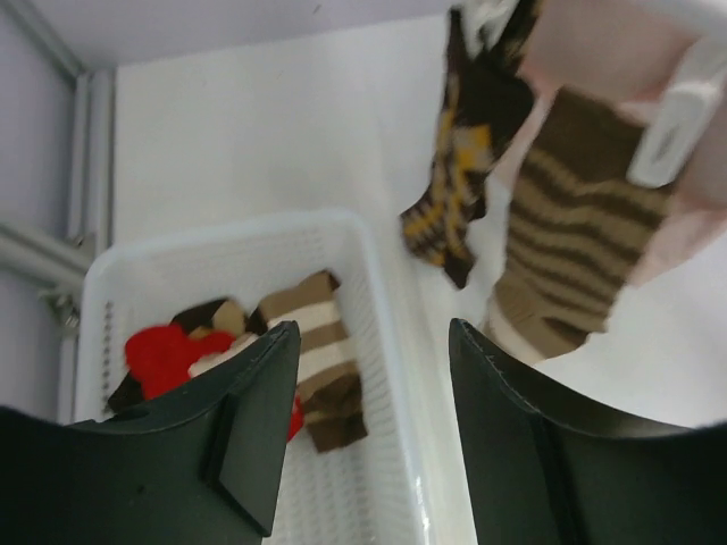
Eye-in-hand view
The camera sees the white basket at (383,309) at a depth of 39 centimeters.
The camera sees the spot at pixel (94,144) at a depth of 58 centimeters.
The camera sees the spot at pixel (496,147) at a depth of 27 centimeters.
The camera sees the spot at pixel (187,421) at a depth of 7 centimeters.
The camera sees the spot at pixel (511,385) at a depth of 9 centimeters.
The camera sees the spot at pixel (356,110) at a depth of 59 centimeters.
